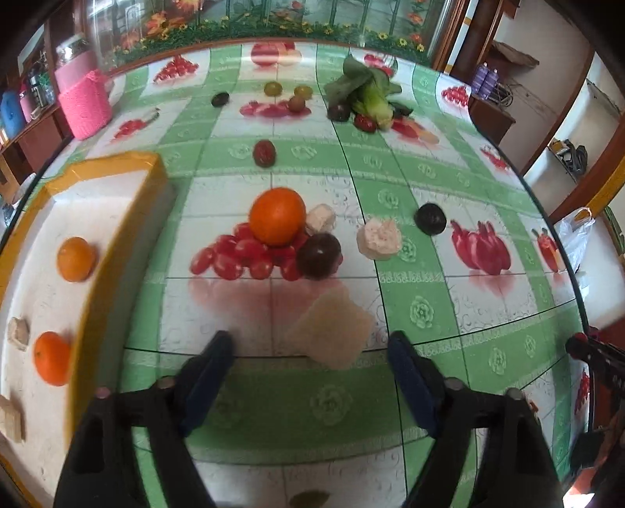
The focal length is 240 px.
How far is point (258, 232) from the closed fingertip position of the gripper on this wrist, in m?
0.063

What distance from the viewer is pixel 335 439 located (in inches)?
4.02

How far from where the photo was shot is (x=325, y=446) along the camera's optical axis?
10.0cm

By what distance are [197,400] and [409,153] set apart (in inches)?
11.32

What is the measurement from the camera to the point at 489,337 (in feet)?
0.460

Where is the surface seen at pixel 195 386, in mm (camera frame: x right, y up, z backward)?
(-39, -40, -69)

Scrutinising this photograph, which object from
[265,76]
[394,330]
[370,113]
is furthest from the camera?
[265,76]

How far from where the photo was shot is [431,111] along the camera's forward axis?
33.6cm

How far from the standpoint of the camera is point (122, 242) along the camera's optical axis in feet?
0.312

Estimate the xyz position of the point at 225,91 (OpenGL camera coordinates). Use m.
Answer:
(-0.125, 0.268, -0.272)

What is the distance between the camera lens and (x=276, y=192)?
133 millimetres

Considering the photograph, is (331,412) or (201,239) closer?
(331,412)

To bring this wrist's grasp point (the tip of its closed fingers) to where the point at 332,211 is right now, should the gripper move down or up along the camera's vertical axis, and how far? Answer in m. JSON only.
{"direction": "up", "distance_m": 0.071}

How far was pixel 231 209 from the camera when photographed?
0.531 ft

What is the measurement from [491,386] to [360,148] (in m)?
0.245

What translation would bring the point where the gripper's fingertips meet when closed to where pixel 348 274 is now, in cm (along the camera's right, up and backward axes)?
(2.5, 3.2, -1.8)

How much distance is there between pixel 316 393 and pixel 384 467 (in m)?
0.062

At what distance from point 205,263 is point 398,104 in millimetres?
318

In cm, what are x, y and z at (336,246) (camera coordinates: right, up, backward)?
(1.5, 1.3, -13.3)

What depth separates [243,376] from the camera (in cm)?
11.3

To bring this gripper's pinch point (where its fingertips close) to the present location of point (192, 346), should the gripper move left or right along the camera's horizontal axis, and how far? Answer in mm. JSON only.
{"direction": "left", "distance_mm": 63}

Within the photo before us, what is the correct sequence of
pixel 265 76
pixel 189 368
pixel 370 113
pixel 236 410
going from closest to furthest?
pixel 189 368 → pixel 236 410 → pixel 370 113 → pixel 265 76

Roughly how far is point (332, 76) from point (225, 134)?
0.863ft

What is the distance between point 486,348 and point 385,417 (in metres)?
0.096

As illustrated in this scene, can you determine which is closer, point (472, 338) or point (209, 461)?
point (209, 461)

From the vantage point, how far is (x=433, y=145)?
261 millimetres

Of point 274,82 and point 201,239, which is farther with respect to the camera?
point 274,82
